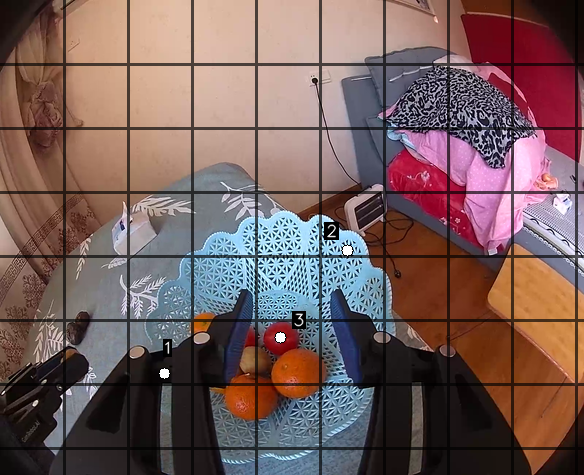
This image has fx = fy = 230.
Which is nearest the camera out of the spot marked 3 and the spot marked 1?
The spot marked 1
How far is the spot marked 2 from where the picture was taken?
17.8 centimetres
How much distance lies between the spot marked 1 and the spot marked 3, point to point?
11.0 centimetres
